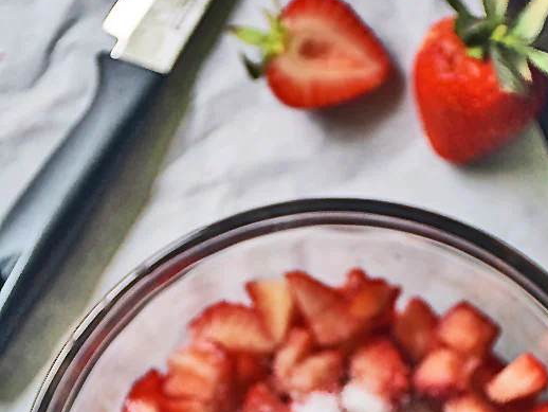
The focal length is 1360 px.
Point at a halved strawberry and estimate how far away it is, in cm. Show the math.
Location: (317, 52)
Edge pixels: (233, 31), (389, 65)
Span in pixels = sqrt((389 - 233)^2 + (65 - 31)^2) = 160 px
Actual span: about 4.1 cm
Distance from the camera = focal length * actual span / span in pixels = 1360 * 4.1 / 160 = 34.8 cm
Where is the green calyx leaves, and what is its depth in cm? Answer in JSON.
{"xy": [507, 31], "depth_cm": 33.6}
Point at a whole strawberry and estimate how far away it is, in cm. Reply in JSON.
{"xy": [483, 71], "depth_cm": 33.7}
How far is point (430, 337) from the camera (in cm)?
33.9
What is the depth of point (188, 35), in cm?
35.4
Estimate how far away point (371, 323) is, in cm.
33.8
